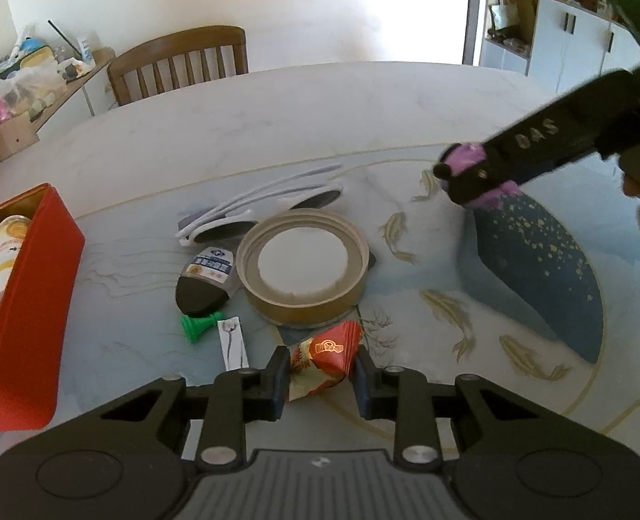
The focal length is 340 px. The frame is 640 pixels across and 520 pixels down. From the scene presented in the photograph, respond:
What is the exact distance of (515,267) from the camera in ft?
0.69

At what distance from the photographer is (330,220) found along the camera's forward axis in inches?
8.46

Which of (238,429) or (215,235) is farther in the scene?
(215,235)

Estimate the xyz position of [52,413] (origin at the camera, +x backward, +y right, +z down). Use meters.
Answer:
(-0.148, -0.168, 0.094)

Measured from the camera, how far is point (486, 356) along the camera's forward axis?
6.67 inches

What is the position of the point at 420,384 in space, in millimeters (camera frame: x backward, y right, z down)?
(-91, 29, 36)

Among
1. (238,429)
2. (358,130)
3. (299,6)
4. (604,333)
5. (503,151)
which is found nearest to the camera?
(238,429)

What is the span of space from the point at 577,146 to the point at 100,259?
12.50 inches

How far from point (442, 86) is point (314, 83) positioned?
0.607 ft

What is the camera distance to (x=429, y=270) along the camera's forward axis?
0.697 feet

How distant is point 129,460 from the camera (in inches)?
1.99

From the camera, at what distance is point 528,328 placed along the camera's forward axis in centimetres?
17.8

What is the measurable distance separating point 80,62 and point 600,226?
3.714ft

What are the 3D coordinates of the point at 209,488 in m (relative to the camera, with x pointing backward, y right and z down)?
(-0.048, -0.019, 0.040)

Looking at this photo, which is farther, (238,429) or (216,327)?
(216,327)

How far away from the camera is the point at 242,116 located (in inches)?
14.88

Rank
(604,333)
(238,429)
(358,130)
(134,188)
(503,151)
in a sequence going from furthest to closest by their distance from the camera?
1. (358,130)
2. (134,188)
3. (604,333)
4. (503,151)
5. (238,429)

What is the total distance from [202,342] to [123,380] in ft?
0.18

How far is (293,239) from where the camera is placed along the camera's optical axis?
208 mm

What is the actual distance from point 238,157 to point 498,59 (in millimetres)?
2906

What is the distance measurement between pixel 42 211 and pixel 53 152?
33.5 centimetres

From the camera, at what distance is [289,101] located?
0.40 meters

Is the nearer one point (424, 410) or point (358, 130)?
point (424, 410)
